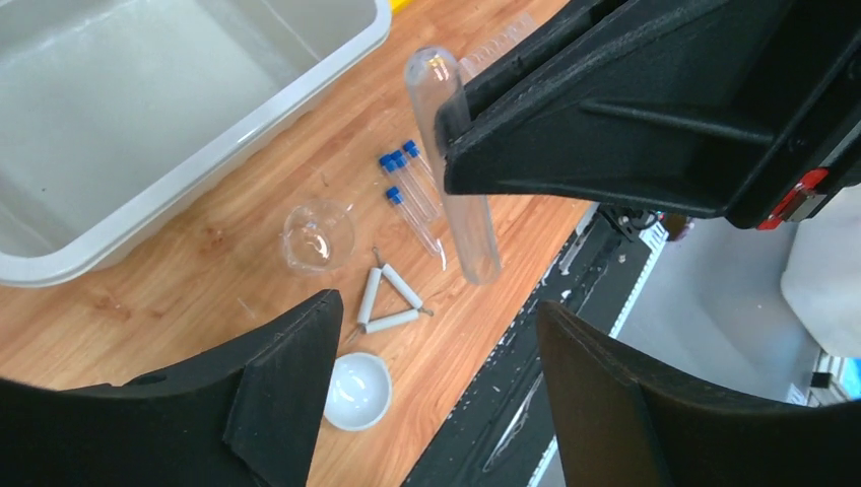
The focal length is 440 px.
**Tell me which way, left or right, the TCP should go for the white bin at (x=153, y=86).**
left

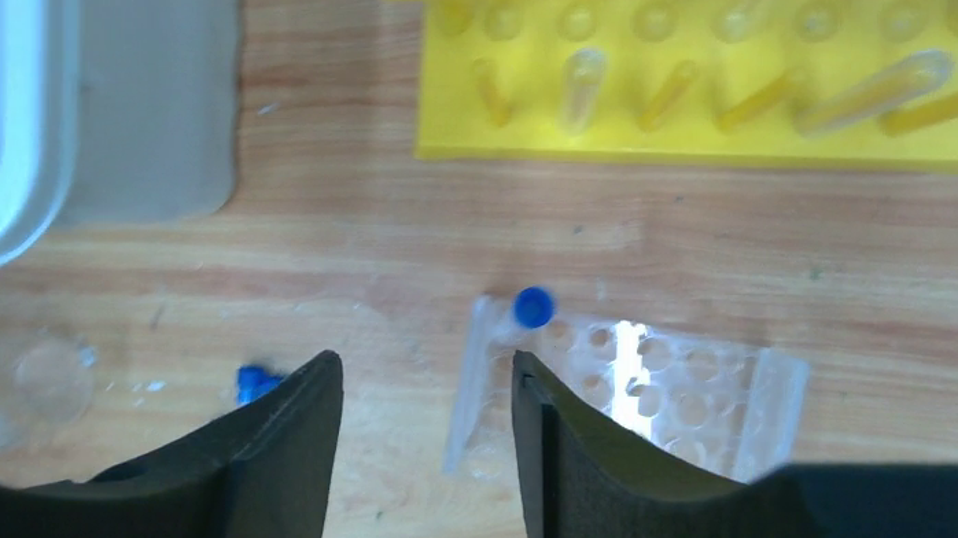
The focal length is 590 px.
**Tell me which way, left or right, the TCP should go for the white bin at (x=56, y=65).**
left

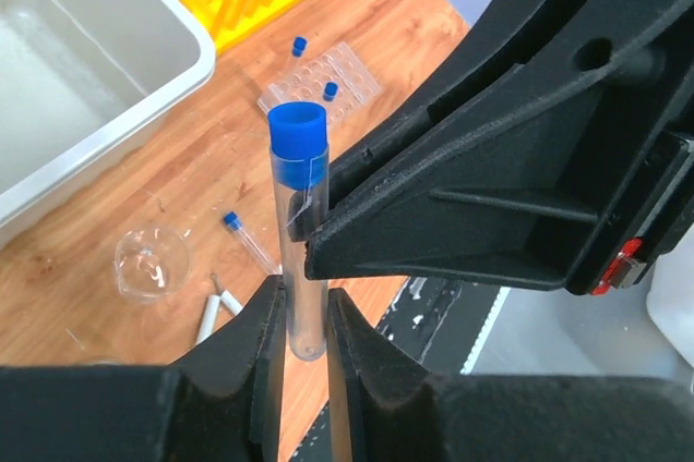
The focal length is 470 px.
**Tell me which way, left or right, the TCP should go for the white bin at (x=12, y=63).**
left

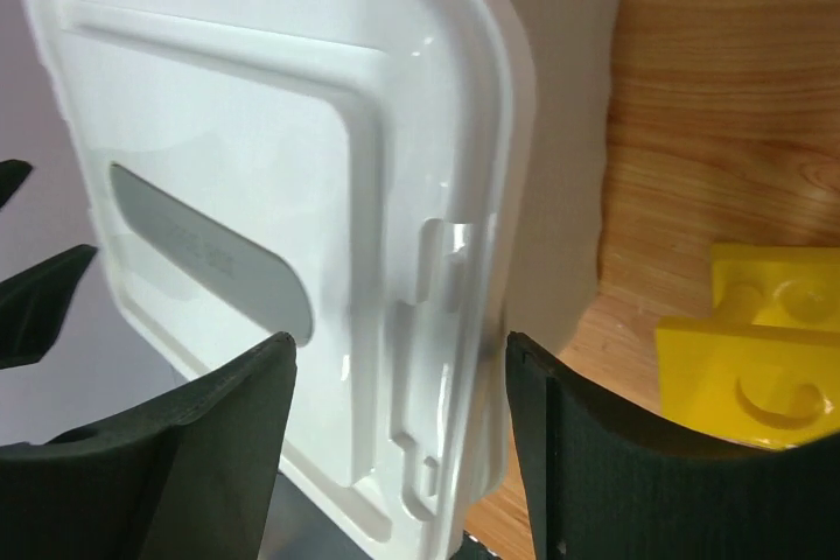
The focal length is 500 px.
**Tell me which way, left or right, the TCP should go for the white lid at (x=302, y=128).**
left

